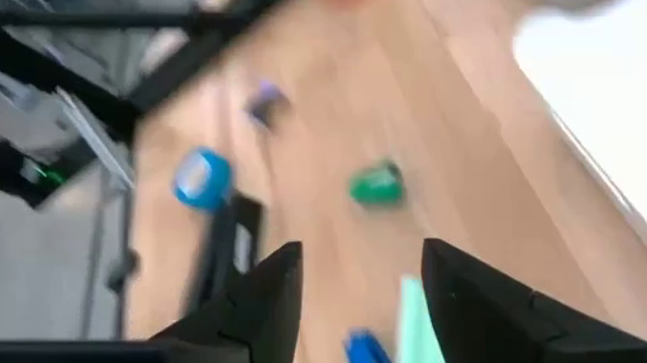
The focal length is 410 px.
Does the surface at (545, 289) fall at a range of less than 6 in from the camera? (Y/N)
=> N.
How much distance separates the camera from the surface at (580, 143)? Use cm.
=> 17.5 cm.
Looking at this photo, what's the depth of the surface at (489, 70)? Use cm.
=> 30.1 cm.
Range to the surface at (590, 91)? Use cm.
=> 18.6 cm.
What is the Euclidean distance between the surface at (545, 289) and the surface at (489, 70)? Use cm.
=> 16.0 cm.
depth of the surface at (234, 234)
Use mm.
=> 352 mm.
